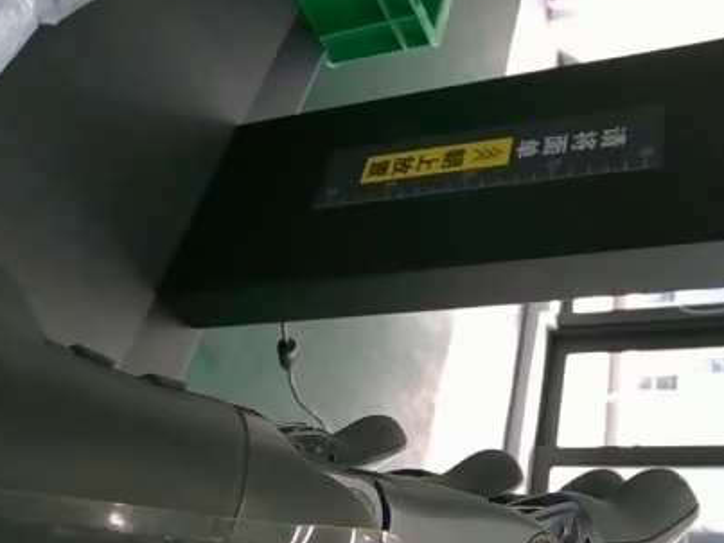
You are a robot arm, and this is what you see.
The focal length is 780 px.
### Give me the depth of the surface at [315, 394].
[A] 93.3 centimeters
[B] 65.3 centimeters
[B]

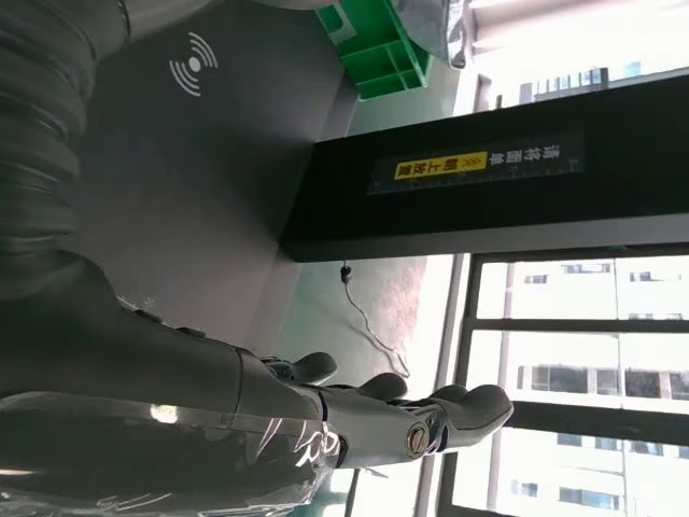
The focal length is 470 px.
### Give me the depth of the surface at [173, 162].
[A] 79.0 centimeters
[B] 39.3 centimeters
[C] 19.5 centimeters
[B]

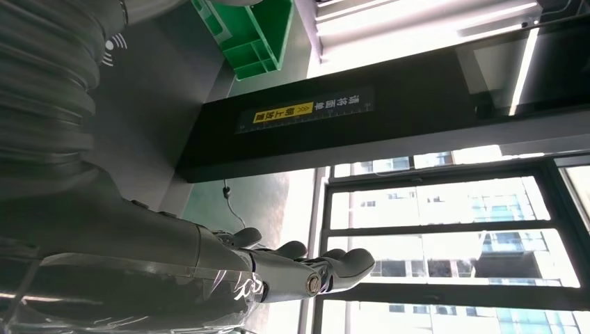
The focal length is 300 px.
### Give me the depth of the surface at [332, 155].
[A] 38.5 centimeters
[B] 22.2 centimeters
[A]

